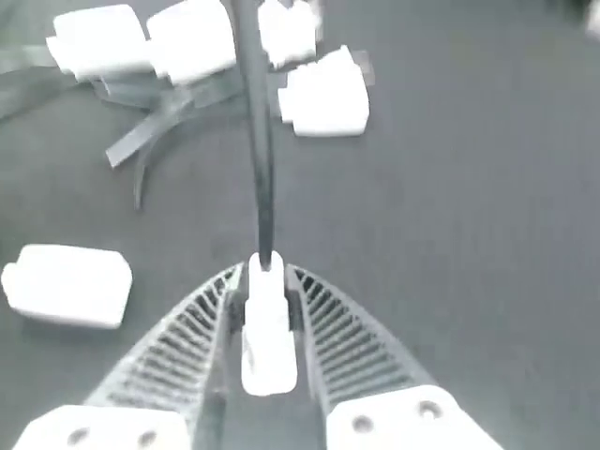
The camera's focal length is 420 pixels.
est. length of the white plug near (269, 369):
4 centimetres
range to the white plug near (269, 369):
12 centimetres
